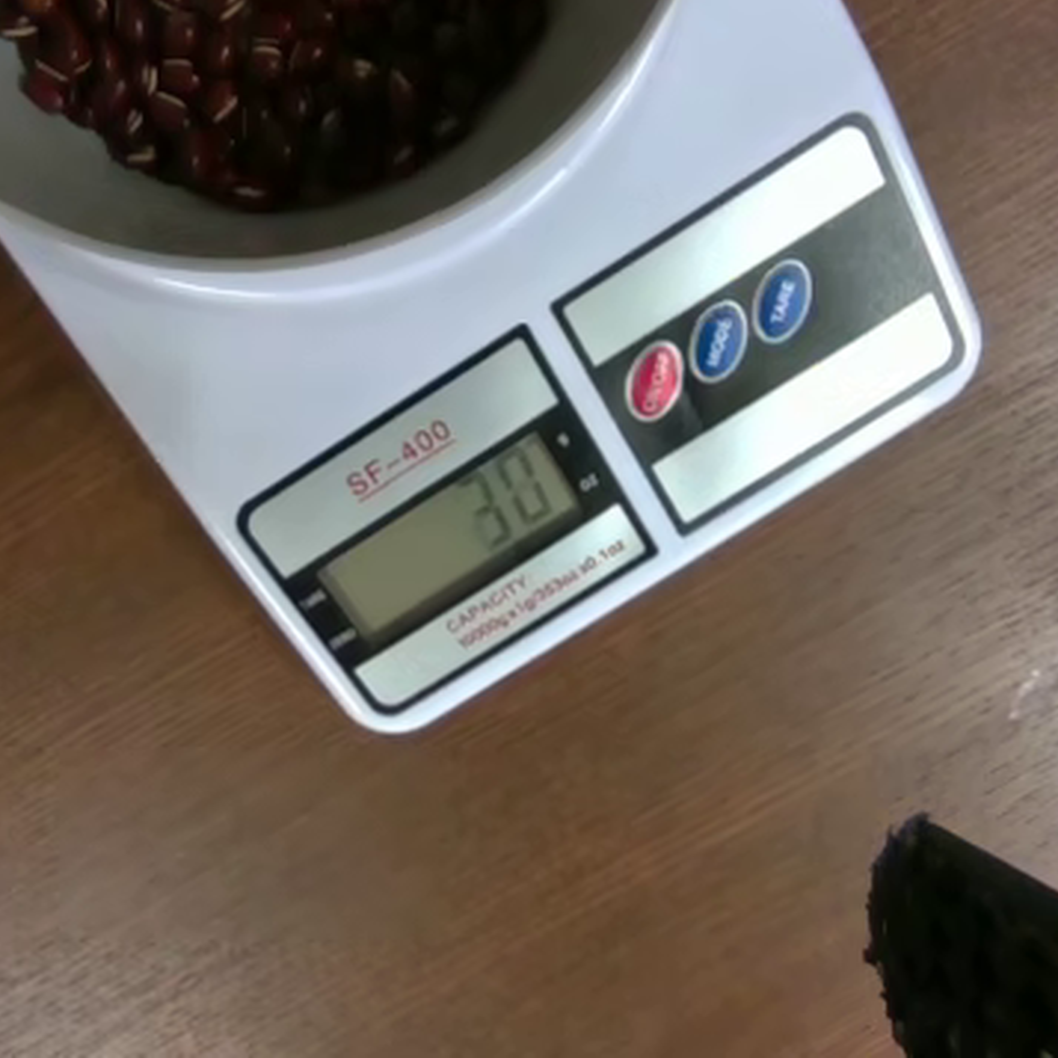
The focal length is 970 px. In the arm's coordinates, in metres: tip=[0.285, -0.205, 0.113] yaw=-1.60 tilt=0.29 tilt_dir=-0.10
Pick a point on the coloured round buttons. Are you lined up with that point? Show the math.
Coloured round buttons: pixel (715, 342)
Where the gripper would land: (423, 604)
Offset right in the image ≈ 0.056 m
Offset up in the image ≈ 0.054 m
Image right, in the arm's axes = (cos(yaw), sin(yaw)) = (cos(-1.60), sin(-1.60)) = (-0.029, -1.000)
Image up, in the arm's axes = (-sin(yaw), cos(yaw)) = (1.000, -0.029)
Move = offset right * image right + offset up * image up = 0.056 * (-0.029, -1.000) + 0.054 * (1.000, -0.029) = (0.052, -0.058) m
New position = tip + move = (0.285, -0.205) + (0.052, -0.058) = (0.337, -0.263) m
Distance to move = sqrt(0.052^2 + (-0.058)^2) = 0.078 m
Lined up (within 0.02 m)? 0.078 >= 0.02, so no
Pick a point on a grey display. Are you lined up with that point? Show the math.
Grey display: pixel (475, 555)
Where the gripper would land: (423, 604)
Offset right in the image ≈ 0.011 m
Offset up in the image ≈ 0.010 m
Image right, in the arm's axes = (cos(yaw), sin(yaw)) = (cos(-1.60), sin(-1.60)) = (-0.029, -1.000)
Image up, in the arm's axes = (-sin(yaw), cos(yaw)) = (1.000, -0.029)
Move = offset right * image right + offset up * image up = 0.011 * (-0.029, -1.000) + 0.010 * (1.000, -0.029) = (0.010, -0.011) m
New position = tip + move = (0.285, -0.205) + (0.010, -0.011) = (0.295, -0.216) m
Distance to move = sqrt(0.010^2 + (-0.011)^2) = 0.015 m
Lined up (within 0.02 m)? 0.015 < 0.02, so yes
